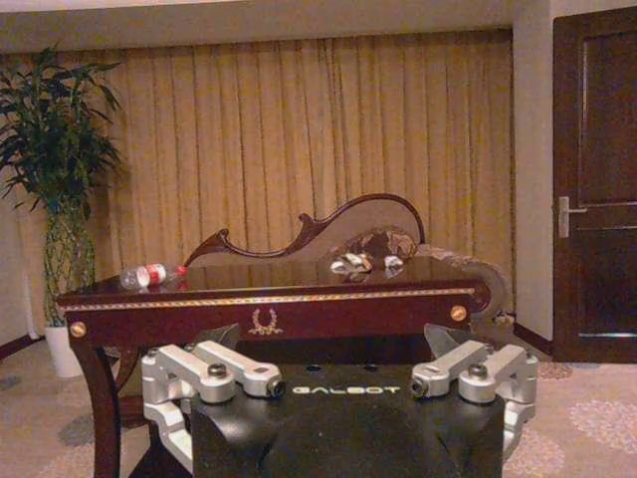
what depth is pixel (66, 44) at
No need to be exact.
288 cm
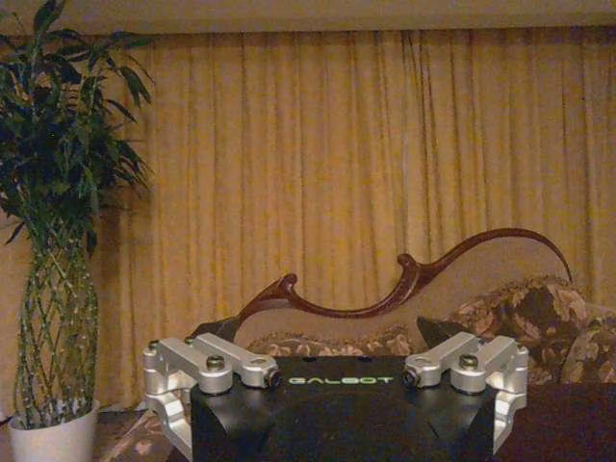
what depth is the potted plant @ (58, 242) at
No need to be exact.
163 cm
